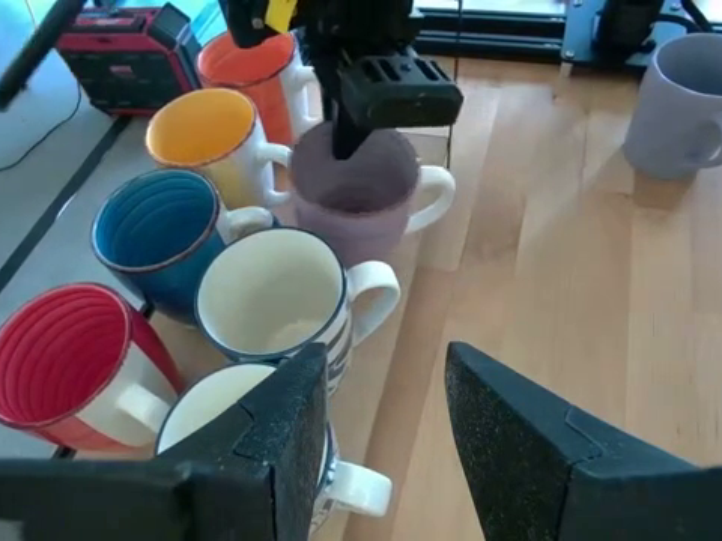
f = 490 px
[INFO] L/R offset from the jaws to the red mug seen at column 83, row 362 (cm; positive means right): -17.9
[INFO] fingers to the blue mug seen at column 163, row 230 forward along the approach axis (cm): 24.9
[INFO] the blue mug seen at column 163, row 230 offset from gripper (L/R) (cm; count right as positive): -14.1
[INFO] EE vertical move in image to aim at the red mug seen at column 83, row 362: down
